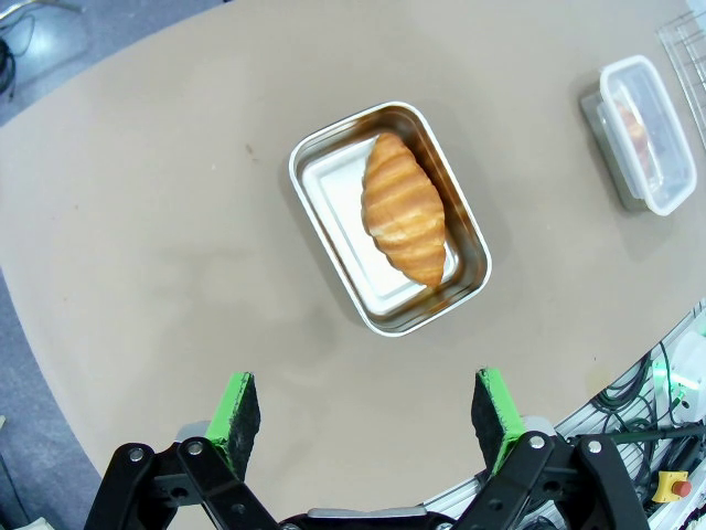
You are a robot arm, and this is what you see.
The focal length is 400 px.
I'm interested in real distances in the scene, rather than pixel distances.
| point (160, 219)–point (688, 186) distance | 0.62 meters |
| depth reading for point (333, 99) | 0.37 meters |
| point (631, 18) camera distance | 0.42 meters |
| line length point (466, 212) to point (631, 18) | 0.48 meters |
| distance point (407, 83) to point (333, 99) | 0.08 meters |
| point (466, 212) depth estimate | 0.33 meters |
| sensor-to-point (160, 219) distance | 0.35 meters |
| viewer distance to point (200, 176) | 0.35 meters |
